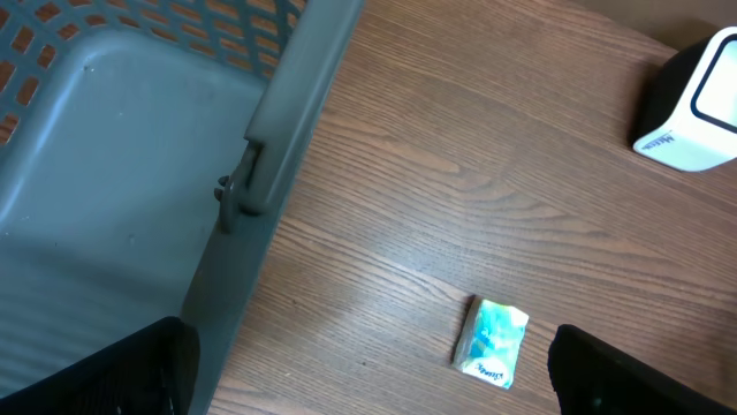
**Please report the left/right offset of the green packet @ (492, 334) from the gripper.**
That's 11.6 centimeters to the right.

**How far off is the green packet @ (492, 334) from whoever took this picture?**
Depth: 35.2 centimeters.

**How far from the tips of my gripper is the grey basket @ (144, 80)?**
40.0 centimeters.

